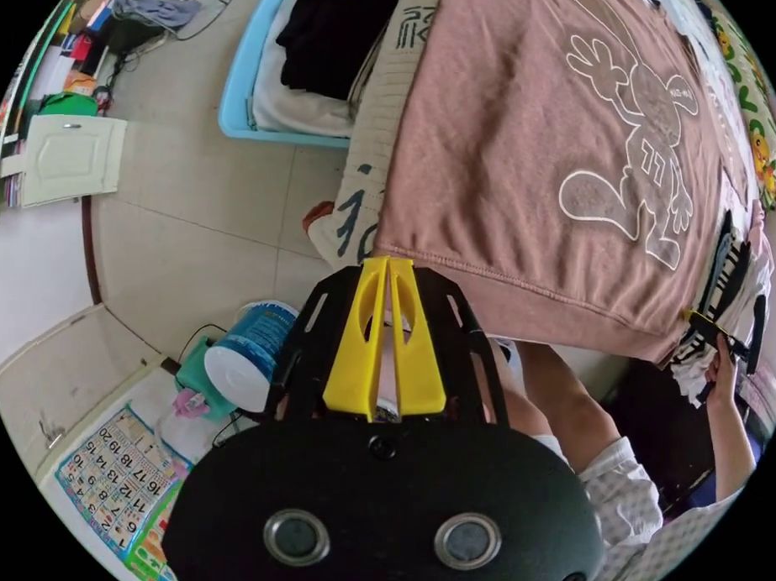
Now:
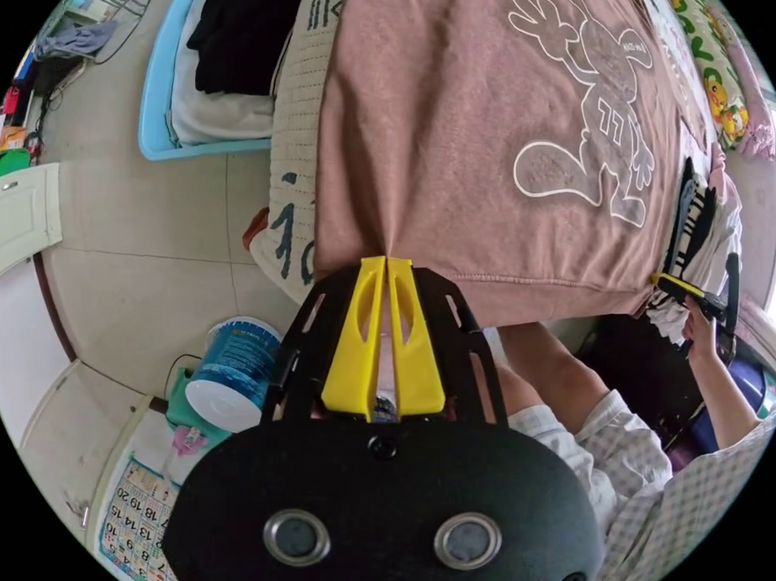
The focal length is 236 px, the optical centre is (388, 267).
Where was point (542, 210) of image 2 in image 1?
[582, 233]
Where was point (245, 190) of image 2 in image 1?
[306, 183]
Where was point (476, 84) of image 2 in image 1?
[534, 113]
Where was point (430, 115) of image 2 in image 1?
[493, 134]
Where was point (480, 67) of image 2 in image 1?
[538, 99]
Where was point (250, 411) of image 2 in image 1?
[262, 389]
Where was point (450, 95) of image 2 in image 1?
[511, 120]
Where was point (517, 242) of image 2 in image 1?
[555, 259]
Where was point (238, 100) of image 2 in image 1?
[317, 100]
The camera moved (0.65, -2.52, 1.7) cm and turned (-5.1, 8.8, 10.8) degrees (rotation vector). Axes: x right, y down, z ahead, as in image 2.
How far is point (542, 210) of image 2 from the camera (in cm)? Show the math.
Same point in image 1: (582, 233)
Lens distortion: too large to triangulate
Depth by eye ≈ 15.4 cm
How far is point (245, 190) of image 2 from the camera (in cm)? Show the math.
Same point in image 1: (306, 183)
Lens distortion: too large to triangulate
Depth by eye ≈ 45.2 cm
